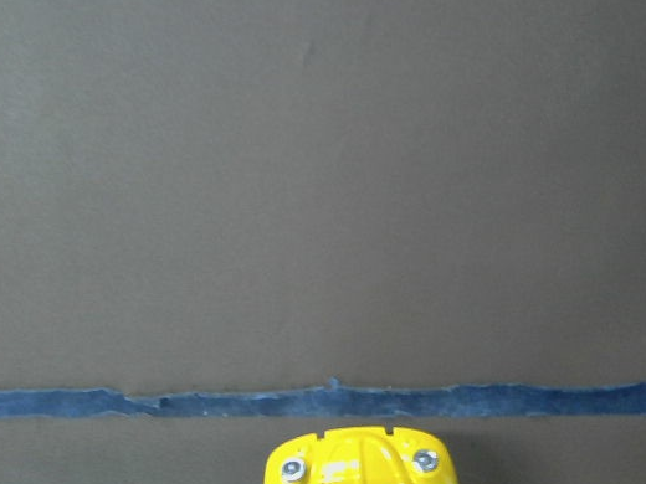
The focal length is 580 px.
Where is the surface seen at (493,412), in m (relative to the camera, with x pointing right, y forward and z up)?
(0.052, 0.177, -0.052)

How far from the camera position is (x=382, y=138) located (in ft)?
0.588

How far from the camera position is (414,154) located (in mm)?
178

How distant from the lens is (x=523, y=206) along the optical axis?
0.176m

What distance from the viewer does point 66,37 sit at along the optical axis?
18.6 centimetres

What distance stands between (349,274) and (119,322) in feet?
0.245

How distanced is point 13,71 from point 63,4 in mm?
28

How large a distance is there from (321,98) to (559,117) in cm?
7.3

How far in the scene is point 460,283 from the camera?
177 millimetres

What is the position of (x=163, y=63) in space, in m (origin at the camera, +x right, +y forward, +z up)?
(-0.051, 0.184, 0.057)

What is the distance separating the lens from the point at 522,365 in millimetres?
176

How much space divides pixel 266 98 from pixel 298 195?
0.032m

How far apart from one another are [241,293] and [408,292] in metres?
0.052

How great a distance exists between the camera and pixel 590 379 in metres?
0.175

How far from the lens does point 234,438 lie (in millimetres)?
182

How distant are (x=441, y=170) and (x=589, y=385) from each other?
7.8 cm

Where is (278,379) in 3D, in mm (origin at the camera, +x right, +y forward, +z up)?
(-14, 181, -43)

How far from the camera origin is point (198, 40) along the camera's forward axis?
0.183m
